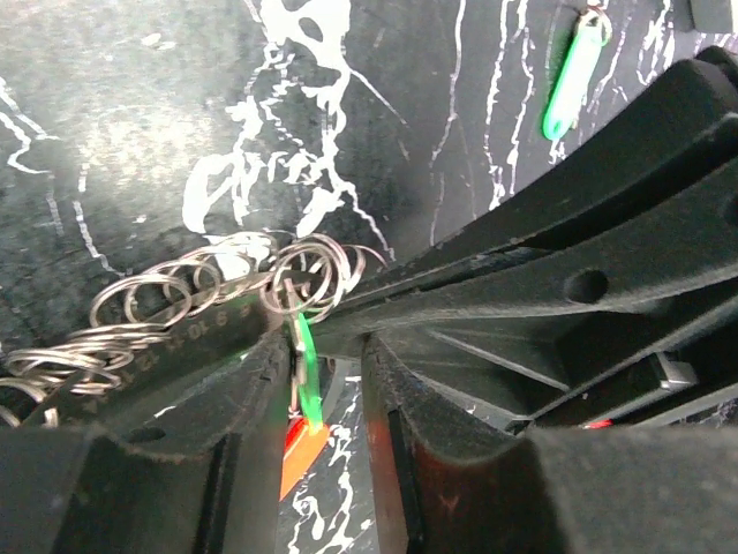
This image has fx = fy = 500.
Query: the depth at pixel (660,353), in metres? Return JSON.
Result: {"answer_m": 0.132}
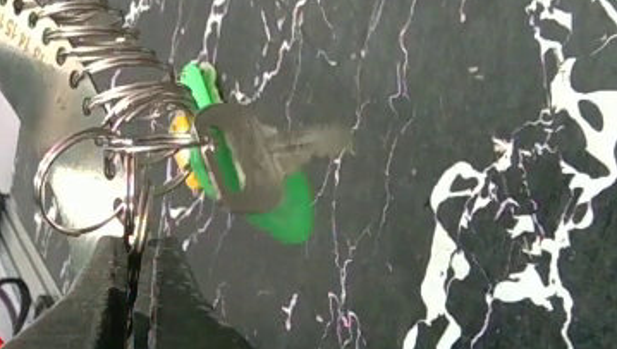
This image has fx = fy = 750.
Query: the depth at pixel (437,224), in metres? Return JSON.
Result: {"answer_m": 0.245}
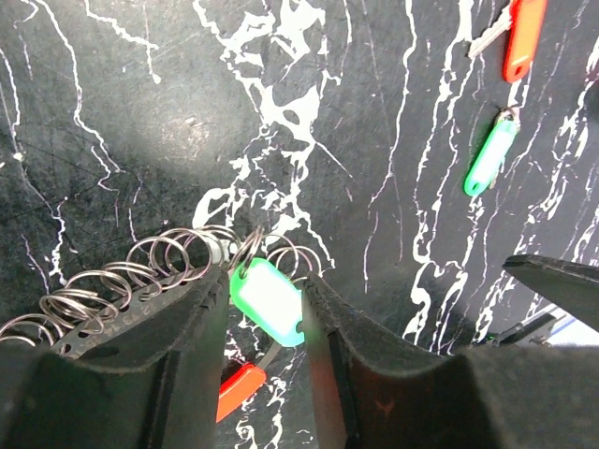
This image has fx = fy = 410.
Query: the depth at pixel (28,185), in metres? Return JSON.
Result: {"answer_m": 0.117}
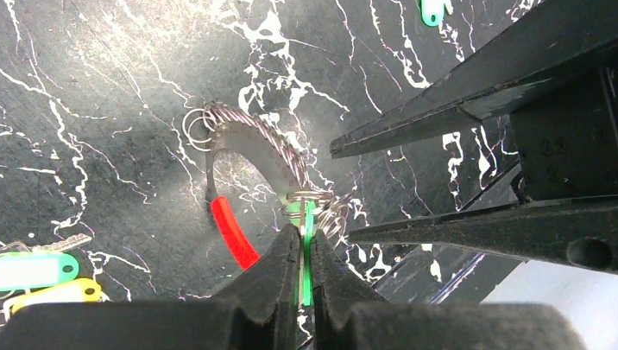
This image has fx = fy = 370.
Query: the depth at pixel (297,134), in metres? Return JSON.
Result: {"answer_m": 0.291}
